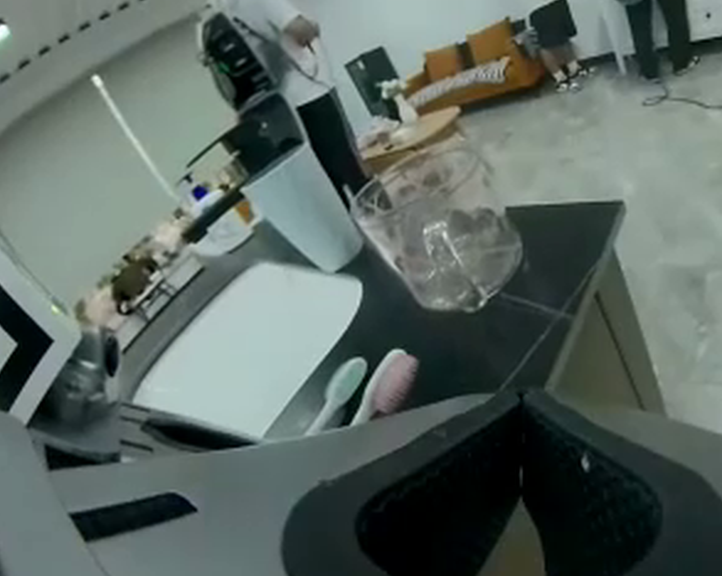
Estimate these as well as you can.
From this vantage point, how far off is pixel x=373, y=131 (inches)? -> 91.5 in
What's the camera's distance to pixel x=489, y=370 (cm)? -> 20.0 cm
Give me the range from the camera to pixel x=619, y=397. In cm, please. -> 26.9 cm
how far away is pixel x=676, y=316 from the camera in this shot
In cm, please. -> 78.4 cm
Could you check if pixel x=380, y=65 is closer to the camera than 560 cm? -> Yes
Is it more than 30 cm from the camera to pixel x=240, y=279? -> Yes
